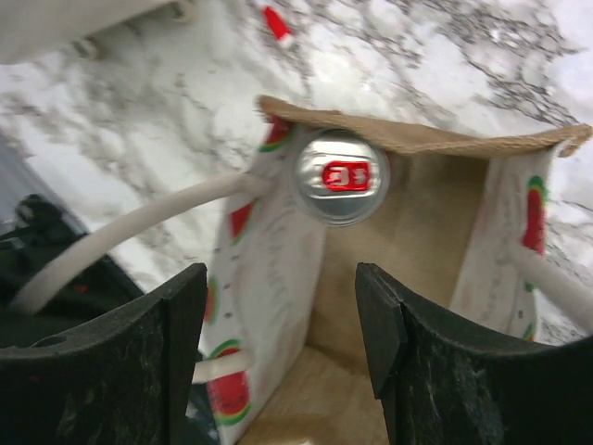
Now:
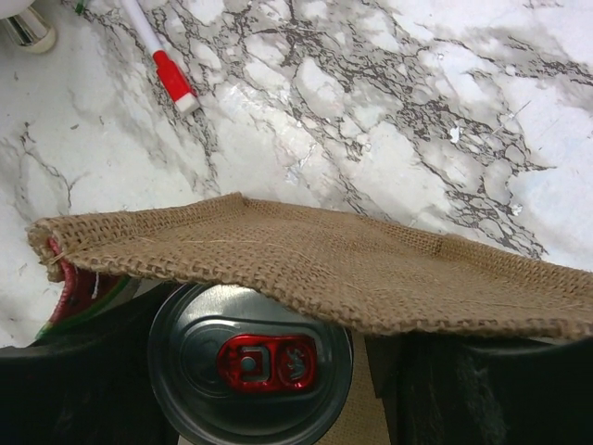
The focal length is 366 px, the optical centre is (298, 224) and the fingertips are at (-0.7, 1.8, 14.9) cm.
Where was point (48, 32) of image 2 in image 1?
[193, 6]
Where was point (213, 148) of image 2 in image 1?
[308, 73]
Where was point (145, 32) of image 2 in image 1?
out of view
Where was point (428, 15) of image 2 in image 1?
out of view
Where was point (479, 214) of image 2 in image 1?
[517, 97]
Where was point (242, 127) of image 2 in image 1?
[328, 54]
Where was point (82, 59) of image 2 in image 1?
[214, 22]
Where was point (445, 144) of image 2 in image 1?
[487, 44]
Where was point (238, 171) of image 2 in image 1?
[327, 87]
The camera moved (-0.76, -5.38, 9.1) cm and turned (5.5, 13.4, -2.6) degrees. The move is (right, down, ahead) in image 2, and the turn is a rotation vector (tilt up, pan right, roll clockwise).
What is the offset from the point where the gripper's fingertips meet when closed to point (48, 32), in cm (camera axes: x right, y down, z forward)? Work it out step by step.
Match in image 1: (193, 6)
Lens distortion: small
Without the rotation = (193, 6) rotated by (-5.5, -13.4, 2.6) degrees = (111, 27)
Parallax in x = 111 − 48 = 63 px
Pixels from centre = 111 − 298 = -187 px
Depth = (focal length × move right − pixels from centre × move ahead) / parallax = (366 × (-0.76) − (-187) × 9.1) / 63 = (-278.16 − (-1701.7)) / 63 = 1423.54 / 63 = 22.6 cm
Right of the camera ≈ -15.7 cm
Down from the camera ≈ -12.0 cm
Offset = (right, down, depth) − fingertips = (-15.7, -12.0, 22.6) − (-0.7, 1.8, 14.9) = (-15.0, -13.8, 7.7) cm
Between the fingers? no
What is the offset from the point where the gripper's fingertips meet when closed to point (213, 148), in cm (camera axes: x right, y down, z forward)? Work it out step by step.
Match in image 1: (308, 73)
Lens distortion: small
Without the rotation = (308, 73) rotated by (-5.5, -13.4, 2.6) degrees = (228, 109)
Parallax in y = 109 − 148 = -39 px
Pixels from centre = 109 − 224 = -115 px
Depth = (focal length × move down − pixels from centre × move ahead) / parallax = (366 × (-5.38) − (-115) × 9.1) / (-39) = (-1969.08 − (-1046.5)) / (-39) = -922.58 / (-39) = 23.7 cm
Right of the camera = (x − centre x) × depth / focal length = (213 − 298) × 23.7 / 366 = -5.5 cm
Down from the camera = (y − centre y) × depth / focal length = (148 − 224) × 23.7 / 366 = -4.9 cm
Offset = (right, down, depth) − fingertips = (-5.5, -4.9, 23.7) − (-0.7, 1.8, 14.9) = (-4.8, -6.7, 8.8) cm
Between the fingers? no
